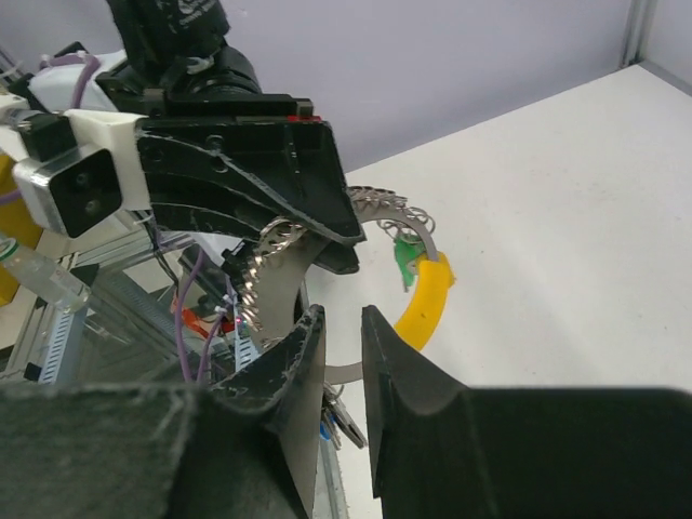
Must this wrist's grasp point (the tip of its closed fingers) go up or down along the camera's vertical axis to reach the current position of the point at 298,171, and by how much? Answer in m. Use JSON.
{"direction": "up", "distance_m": 0.066}

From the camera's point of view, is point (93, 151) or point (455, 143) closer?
point (93, 151)

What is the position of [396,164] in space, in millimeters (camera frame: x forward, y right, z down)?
(797, 92, -185)

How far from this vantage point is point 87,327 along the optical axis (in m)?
0.84

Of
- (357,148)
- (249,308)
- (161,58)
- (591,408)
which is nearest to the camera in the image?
(591,408)

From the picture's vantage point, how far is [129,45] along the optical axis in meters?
0.28

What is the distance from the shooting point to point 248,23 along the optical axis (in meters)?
0.65

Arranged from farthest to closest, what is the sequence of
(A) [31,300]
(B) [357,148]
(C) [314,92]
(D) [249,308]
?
(A) [31,300] > (B) [357,148] > (C) [314,92] > (D) [249,308]

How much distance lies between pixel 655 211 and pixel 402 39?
0.48 meters

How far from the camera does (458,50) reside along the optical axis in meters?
0.75

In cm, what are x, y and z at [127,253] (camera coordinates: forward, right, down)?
(87.2, -46.0, -1.9)

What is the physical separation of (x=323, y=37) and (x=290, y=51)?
2.36 inches

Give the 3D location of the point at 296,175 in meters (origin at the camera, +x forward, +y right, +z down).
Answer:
(0.218, -0.026, -0.045)

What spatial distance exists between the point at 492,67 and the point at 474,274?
440 millimetres

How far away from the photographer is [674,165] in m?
0.61

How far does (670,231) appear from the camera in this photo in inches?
21.73

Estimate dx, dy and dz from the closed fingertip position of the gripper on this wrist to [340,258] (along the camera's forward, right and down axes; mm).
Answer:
(67, -2, -19)

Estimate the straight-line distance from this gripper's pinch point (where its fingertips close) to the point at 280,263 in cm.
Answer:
6.3

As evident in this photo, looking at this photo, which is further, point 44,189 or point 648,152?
point 648,152

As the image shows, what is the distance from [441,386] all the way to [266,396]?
0.03 metres

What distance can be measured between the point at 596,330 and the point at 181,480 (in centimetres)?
56.8

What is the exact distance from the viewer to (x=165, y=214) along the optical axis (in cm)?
23.8

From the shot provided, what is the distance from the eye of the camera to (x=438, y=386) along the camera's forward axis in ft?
0.25

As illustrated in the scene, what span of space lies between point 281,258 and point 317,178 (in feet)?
0.16

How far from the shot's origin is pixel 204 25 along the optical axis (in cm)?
26.2

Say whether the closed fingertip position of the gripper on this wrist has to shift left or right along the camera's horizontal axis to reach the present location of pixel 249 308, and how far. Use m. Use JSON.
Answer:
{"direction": "left", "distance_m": 0.041}
